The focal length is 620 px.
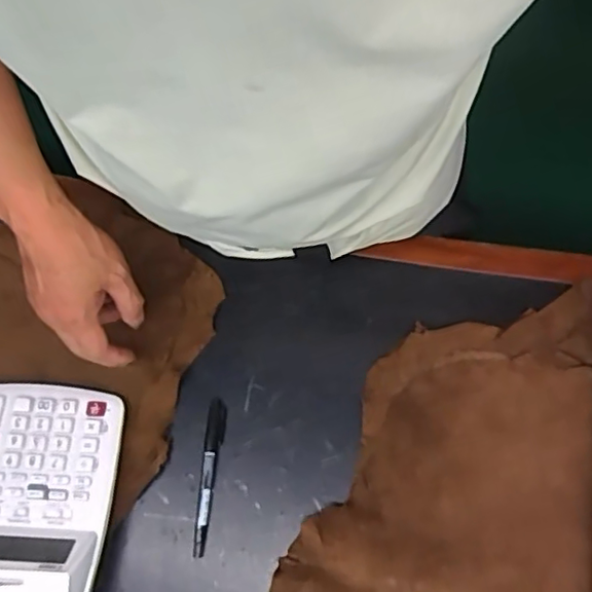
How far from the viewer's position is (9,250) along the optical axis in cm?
65.6

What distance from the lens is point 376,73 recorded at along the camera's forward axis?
0.931 feet

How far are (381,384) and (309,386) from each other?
69 mm

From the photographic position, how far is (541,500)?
50.7cm

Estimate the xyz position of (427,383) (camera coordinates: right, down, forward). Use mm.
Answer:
(125, 84, 568)

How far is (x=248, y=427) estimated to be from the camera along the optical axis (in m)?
0.58

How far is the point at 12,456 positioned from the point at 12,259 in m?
0.20

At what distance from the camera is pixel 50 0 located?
280 millimetres

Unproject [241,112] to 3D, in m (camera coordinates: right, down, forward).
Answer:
(-0.027, -0.093, 0.330)

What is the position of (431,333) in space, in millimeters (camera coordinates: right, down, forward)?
(128, 36, 569)

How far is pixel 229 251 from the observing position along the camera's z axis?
1.825ft

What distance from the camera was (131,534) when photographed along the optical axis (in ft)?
1.85

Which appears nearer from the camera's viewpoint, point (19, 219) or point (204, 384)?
point (19, 219)

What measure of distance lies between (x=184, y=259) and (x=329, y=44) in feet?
1.33

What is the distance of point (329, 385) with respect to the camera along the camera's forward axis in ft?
1.91

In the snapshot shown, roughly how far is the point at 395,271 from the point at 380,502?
22.3 cm

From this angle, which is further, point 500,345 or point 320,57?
point 500,345

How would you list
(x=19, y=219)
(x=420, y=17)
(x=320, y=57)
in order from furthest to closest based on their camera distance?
1. (x=19, y=219)
2. (x=320, y=57)
3. (x=420, y=17)

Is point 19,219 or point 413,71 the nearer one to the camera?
point 413,71

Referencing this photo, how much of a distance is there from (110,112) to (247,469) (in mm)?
344

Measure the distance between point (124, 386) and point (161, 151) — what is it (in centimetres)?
29.7

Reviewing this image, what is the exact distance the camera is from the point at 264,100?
320 millimetres

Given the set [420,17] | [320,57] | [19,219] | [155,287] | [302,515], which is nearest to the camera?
[420,17]
